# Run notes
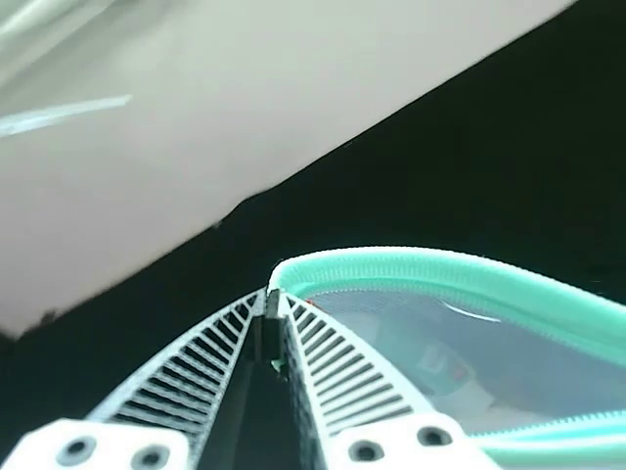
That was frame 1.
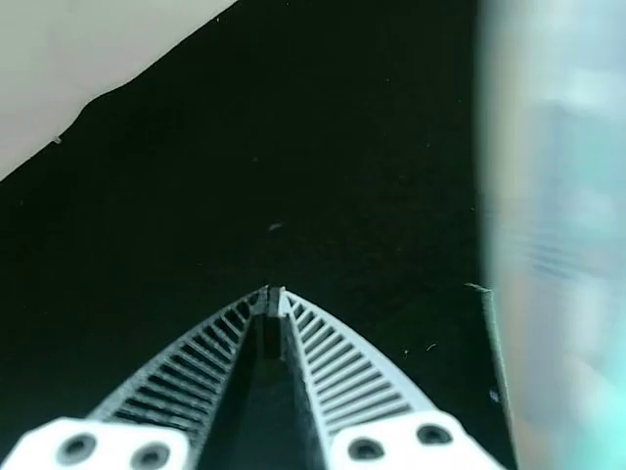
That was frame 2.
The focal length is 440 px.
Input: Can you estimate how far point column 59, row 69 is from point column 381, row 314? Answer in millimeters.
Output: approx. 367 mm
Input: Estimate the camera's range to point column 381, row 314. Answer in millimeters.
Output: approx. 278 mm
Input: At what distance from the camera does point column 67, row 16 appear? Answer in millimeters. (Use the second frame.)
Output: approx. 387 mm
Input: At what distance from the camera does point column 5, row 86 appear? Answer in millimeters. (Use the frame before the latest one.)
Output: approx. 401 mm
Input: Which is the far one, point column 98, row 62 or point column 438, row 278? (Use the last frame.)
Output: point column 98, row 62
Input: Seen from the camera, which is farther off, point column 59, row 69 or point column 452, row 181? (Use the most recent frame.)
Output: point column 59, row 69
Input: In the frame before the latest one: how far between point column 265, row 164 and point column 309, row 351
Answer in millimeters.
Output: approx. 337 mm
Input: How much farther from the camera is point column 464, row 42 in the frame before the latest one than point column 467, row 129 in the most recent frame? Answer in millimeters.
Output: 78 mm
